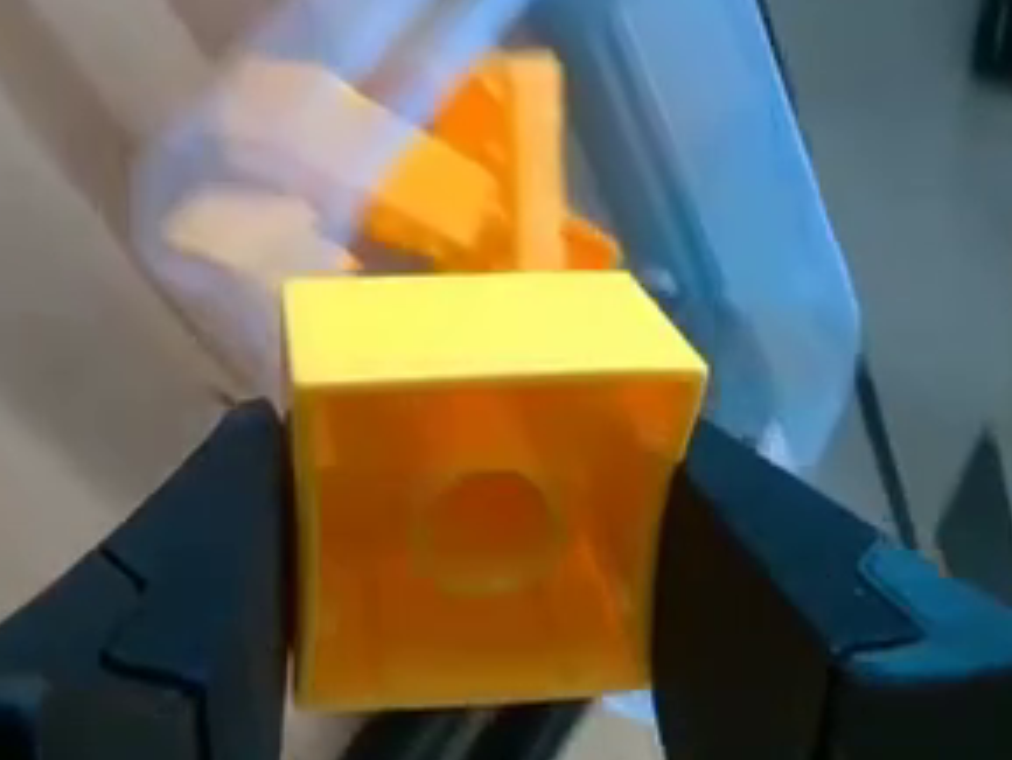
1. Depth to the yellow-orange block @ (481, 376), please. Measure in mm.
88 mm
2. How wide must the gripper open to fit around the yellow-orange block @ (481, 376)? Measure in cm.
2.9 cm
